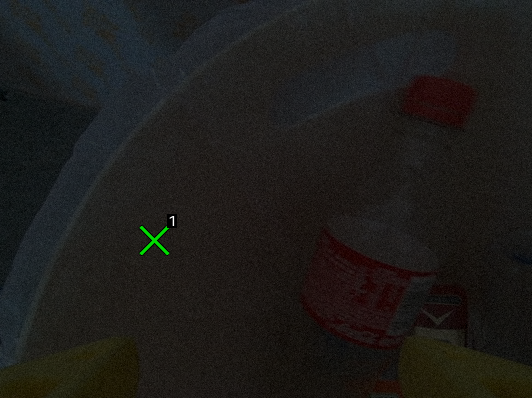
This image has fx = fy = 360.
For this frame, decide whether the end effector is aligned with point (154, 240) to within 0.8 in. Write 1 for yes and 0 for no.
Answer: 0
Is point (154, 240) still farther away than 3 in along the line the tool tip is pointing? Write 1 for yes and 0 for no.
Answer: 0
